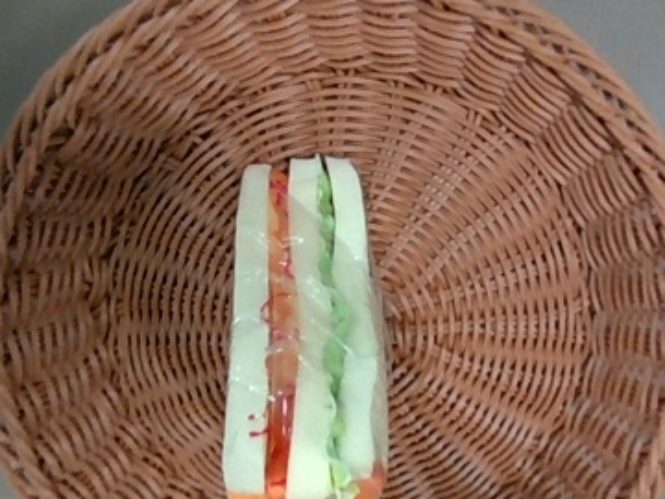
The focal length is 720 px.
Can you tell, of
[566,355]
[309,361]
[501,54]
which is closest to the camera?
[309,361]

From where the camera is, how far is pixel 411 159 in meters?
0.309

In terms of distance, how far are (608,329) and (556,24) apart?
0.431 ft

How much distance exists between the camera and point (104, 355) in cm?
33.6

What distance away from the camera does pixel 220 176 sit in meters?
0.319

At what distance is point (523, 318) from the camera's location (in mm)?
309

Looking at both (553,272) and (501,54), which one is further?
(553,272)

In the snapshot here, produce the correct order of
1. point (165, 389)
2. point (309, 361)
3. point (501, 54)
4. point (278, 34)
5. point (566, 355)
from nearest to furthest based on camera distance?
point (309, 361)
point (501, 54)
point (278, 34)
point (566, 355)
point (165, 389)

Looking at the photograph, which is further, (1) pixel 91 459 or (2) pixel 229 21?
(1) pixel 91 459

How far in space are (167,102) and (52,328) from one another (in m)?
0.107

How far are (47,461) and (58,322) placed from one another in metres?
0.057

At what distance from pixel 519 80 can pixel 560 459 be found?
16.7cm

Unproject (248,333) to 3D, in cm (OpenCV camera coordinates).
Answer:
(-2.7, 2.8, 24.2)

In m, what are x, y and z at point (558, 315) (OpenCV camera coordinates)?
(0.100, 0.029, 0.308)

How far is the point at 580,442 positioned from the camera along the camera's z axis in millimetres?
305

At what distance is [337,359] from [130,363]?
0.449 feet

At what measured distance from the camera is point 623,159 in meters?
0.263

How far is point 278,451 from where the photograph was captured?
213mm

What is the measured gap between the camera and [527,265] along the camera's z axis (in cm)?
30.6

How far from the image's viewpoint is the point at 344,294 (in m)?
0.253

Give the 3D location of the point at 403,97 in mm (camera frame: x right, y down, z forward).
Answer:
(31, -65, 306)

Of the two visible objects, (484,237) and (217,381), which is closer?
(484,237)

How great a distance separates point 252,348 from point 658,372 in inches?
6.37
